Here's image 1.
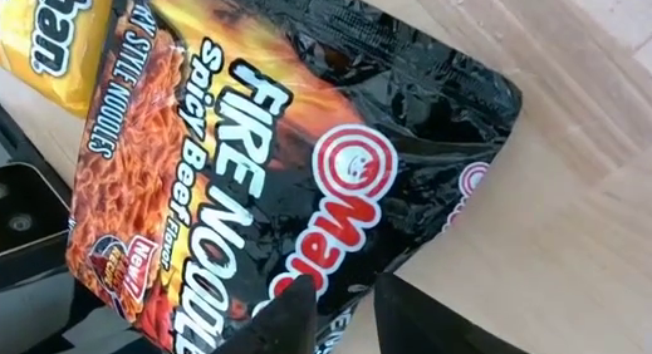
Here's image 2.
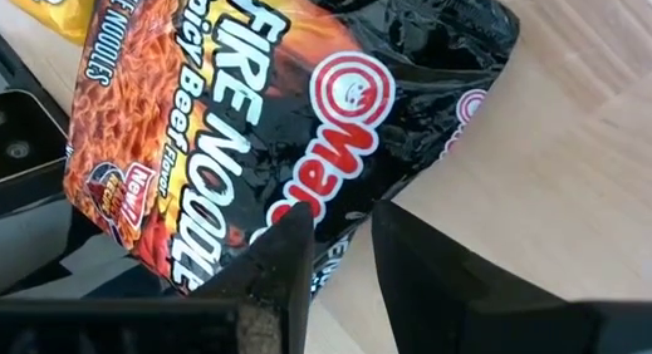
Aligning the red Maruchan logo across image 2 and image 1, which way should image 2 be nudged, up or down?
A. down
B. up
A. down

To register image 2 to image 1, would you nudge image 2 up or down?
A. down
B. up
A. down

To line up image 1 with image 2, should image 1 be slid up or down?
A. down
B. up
B. up

